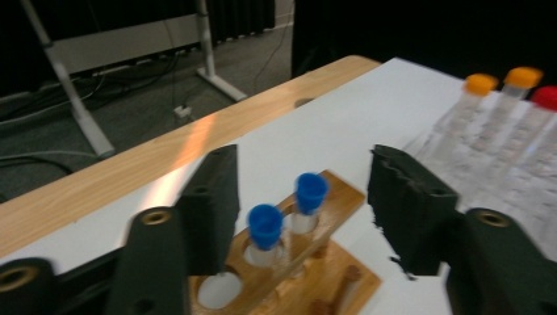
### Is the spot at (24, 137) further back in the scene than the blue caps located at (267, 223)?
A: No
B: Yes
B

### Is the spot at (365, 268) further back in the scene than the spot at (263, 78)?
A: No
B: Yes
A

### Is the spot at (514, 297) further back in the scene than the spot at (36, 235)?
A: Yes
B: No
B

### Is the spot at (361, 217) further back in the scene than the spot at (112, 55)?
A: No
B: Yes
A

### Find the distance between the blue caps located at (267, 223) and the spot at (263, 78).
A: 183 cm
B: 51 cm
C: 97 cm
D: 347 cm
A

